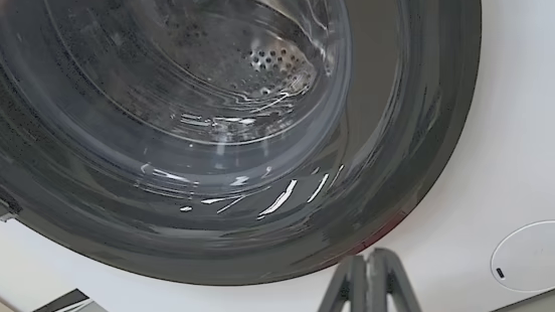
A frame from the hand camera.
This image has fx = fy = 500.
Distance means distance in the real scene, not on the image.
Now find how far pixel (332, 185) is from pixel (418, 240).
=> 13.0 cm
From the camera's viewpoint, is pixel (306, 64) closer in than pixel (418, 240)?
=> yes
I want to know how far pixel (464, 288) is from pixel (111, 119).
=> 41.8 cm
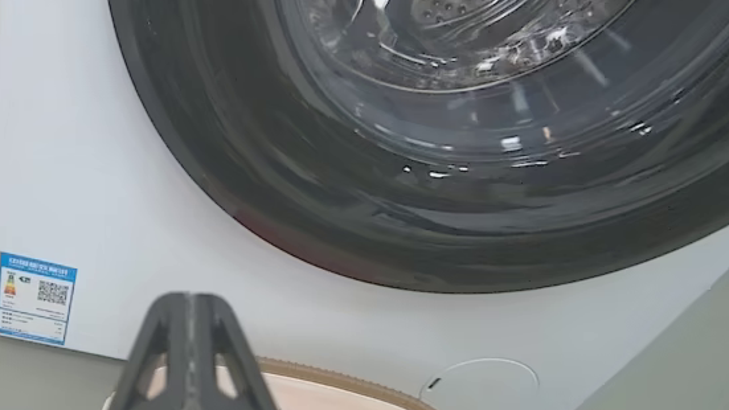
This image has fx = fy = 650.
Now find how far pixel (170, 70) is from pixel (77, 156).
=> 12.1 cm
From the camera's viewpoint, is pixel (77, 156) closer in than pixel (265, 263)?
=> yes
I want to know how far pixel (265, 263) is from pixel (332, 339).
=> 11.5 cm
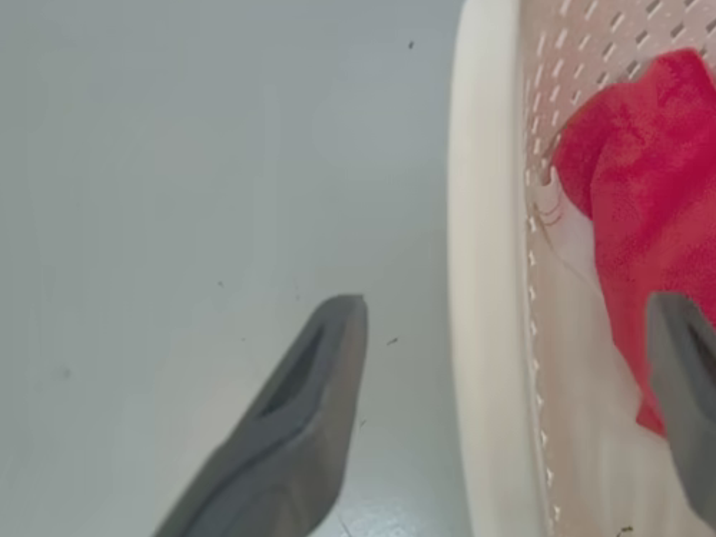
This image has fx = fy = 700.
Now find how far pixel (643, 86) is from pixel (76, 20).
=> 22.6 cm
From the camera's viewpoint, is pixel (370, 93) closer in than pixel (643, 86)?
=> no
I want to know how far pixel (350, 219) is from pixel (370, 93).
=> 5.2 cm
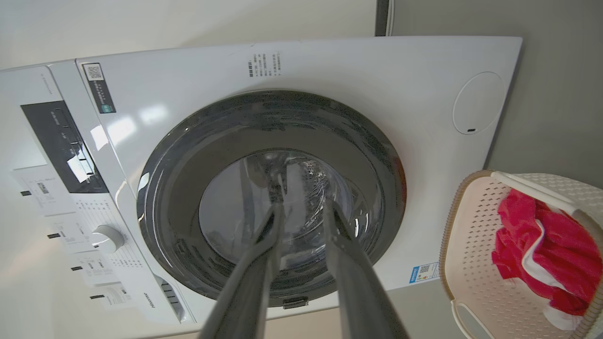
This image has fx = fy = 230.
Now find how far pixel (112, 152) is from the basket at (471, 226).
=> 64.6 cm
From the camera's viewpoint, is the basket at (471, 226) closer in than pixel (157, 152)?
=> no
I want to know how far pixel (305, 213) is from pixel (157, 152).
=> 28.9 cm
